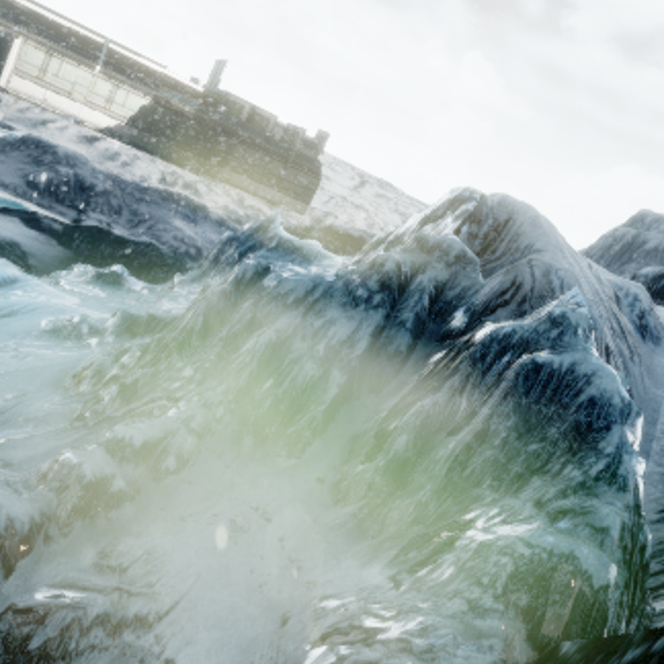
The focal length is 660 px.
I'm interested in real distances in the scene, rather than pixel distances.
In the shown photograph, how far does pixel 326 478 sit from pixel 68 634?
2.44 m

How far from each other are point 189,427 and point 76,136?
94.6 feet

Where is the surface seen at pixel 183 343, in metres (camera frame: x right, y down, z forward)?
(-1.66, 0.10, 7.27)

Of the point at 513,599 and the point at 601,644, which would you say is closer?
the point at 601,644

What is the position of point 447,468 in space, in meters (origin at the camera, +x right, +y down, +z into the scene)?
(0.97, 1.13, 5.73)

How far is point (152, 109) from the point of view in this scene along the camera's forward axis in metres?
35.1

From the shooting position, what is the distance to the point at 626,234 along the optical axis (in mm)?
41664

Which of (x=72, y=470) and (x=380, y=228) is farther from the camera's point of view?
(x=380, y=228)

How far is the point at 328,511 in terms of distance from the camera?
6.07 metres

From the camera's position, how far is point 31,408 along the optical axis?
25.2 feet

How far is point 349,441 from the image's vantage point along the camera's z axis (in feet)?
21.3

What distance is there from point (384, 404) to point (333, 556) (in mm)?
1679

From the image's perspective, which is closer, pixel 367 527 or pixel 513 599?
pixel 513 599

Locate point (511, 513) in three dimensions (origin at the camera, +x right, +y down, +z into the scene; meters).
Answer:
(1.35, 1.35, 5.17)

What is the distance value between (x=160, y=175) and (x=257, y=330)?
27.0 m

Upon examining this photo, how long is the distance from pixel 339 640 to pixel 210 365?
308cm

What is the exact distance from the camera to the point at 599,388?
5.45m

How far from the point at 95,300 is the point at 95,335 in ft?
6.50

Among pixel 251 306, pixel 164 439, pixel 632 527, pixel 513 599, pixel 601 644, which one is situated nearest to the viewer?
pixel 601 644

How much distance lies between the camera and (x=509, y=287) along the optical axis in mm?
7074

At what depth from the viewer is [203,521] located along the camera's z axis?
583 cm

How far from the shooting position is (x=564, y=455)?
5.33 metres

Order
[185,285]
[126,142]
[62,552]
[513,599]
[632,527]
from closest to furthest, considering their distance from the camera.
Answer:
1. [513,599]
2. [632,527]
3. [62,552]
4. [185,285]
5. [126,142]
